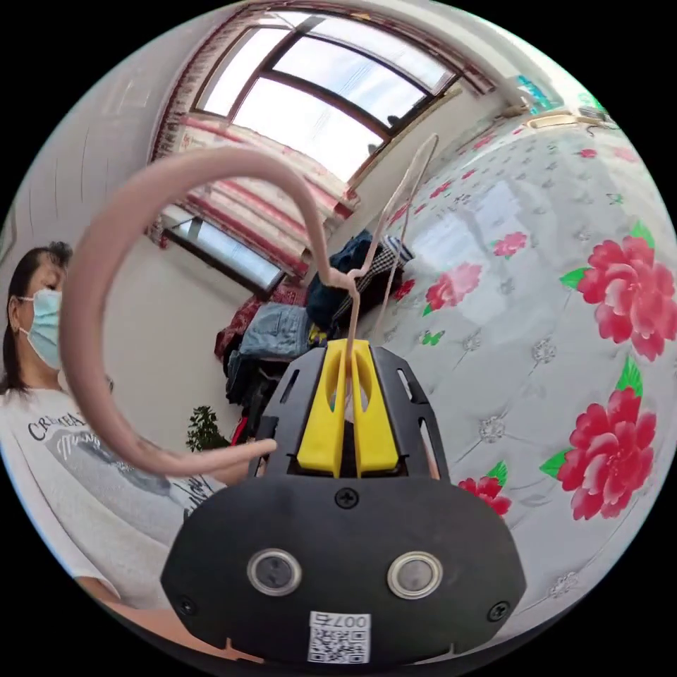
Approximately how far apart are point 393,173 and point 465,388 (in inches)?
69.76

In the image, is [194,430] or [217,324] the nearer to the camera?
[194,430]

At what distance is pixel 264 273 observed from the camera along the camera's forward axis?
2148mm

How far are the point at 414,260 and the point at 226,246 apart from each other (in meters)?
2.250

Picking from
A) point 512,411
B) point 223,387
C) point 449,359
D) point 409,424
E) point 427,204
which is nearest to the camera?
point 409,424

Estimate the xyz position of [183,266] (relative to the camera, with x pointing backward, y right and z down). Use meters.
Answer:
(-1.928, -2.001, -1.021)

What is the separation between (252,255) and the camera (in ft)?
6.826

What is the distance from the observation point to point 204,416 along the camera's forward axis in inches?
49.88

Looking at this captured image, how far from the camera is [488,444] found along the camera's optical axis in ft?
0.604

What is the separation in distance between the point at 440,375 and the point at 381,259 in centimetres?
40.3

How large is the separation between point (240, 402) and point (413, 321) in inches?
49.91

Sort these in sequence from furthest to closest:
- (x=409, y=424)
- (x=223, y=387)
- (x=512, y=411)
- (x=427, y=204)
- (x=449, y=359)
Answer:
1. (x=223, y=387)
2. (x=427, y=204)
3. (x=449, y=359)
4. (x=512, y=411)
5. (x=409, y=424)

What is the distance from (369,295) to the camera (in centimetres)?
65.9

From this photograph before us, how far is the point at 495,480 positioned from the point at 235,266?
8.129 ft

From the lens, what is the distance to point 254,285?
1.891m

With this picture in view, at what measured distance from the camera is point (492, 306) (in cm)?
27.8

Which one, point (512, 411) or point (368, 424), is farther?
point (512, 411)

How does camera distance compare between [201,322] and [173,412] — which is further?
[201,322]

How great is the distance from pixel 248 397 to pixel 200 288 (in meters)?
1.695

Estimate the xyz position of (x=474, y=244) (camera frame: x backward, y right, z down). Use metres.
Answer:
(-0.388, 0.334, -0.256)

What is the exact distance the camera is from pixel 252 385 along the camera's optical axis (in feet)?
3.935

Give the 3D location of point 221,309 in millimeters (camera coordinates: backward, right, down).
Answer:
(-2110, -1433, -450)

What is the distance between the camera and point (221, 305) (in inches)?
83.94
